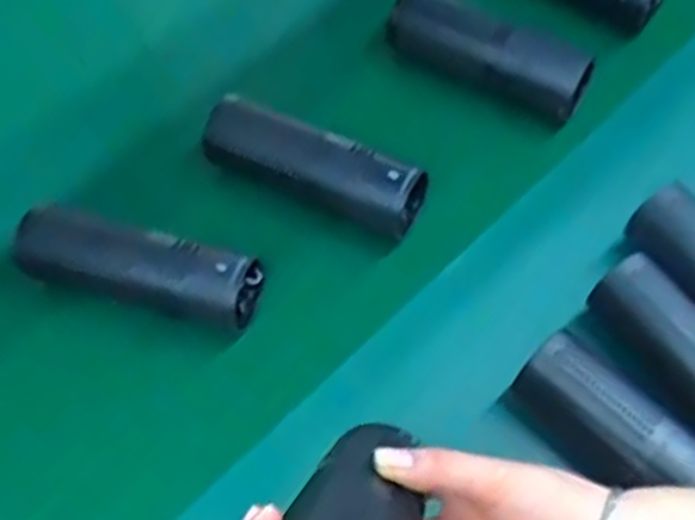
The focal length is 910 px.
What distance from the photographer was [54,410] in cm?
68.4

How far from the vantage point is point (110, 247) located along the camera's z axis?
2.069 feet

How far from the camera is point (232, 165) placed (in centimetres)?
70.5

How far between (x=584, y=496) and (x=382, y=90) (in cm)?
46.0

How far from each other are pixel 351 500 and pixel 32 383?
37.2 cm

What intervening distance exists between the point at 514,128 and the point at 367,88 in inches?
5.02

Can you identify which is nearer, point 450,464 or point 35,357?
point 450,464

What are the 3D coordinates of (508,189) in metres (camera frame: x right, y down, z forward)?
(0.132, -0.058, 0.742)

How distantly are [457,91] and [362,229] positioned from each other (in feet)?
0.489

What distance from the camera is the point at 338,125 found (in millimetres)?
804

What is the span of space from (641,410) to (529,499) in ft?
0.653

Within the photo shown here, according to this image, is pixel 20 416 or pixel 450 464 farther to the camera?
pixel 20 416

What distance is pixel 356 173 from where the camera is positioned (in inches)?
26.04

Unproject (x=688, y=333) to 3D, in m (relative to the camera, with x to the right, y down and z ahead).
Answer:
(0.224, 0.048, 0.583)

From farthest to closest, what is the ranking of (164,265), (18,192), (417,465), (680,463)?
(18,192) → (164,265) → (680,463) → (417,465)

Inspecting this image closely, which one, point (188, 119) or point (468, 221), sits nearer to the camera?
point (468, 221)

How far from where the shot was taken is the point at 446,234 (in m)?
0.781

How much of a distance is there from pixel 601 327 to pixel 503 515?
24.6 centimetres

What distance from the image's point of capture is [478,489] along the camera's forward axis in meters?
0.388

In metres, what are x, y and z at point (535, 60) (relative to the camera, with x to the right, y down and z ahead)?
(0.145, -0.153, 0.702)

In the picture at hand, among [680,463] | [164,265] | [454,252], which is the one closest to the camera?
[680,463]

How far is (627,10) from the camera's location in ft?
2.510

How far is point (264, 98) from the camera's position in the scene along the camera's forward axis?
818 millimetres
